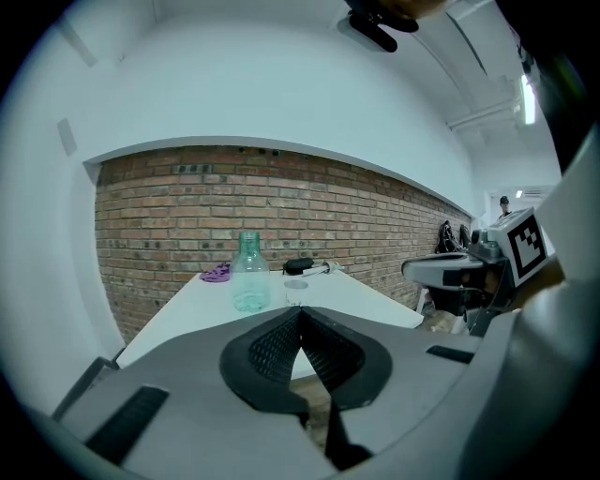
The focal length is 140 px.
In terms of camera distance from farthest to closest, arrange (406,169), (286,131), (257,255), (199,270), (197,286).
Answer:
1. (406,169)
2. (199,270)
3. (286,131)
4. (197,286)
5. (257,255)

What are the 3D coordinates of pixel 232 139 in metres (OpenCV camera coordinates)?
(-0.313, -0.473, 0.552)

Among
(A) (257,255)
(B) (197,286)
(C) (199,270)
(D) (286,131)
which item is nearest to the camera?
(A) (257,255)

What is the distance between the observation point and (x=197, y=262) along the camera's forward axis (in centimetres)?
66.1

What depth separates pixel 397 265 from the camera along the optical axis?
1115 mm

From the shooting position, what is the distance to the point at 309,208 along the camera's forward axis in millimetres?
817

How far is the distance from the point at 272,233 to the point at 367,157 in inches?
29.14

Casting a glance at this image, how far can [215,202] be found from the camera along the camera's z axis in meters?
0.66

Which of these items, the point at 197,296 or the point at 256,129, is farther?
the point at 256,129

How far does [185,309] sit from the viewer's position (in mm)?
352

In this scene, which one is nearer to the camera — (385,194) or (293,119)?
(293,119)

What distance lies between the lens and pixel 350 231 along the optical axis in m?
0.92

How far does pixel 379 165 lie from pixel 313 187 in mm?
465

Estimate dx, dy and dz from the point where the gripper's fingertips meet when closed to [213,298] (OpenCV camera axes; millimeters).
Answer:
(-314, 162, 334)

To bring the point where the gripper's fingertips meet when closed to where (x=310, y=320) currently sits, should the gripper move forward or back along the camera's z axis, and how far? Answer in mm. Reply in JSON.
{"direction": "back", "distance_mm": 20}

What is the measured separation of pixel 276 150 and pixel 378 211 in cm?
82.9

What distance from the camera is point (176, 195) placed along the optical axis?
594mm

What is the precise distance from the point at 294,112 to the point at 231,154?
0.40 m

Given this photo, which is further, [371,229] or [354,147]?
[371,229]

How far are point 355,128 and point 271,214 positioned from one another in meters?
0.74

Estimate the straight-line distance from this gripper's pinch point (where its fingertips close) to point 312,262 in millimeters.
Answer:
651

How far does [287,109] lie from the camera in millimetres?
581

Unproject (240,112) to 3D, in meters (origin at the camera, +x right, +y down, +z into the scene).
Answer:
(-0.279, -0.616, 0.519)

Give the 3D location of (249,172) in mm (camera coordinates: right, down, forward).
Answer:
(-259, -355, 698)

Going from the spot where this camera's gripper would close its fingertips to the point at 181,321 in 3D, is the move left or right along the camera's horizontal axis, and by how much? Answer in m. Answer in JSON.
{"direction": "left", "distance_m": 0.340}

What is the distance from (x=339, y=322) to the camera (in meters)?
0.08

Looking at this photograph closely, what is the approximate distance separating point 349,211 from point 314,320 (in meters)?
0.91
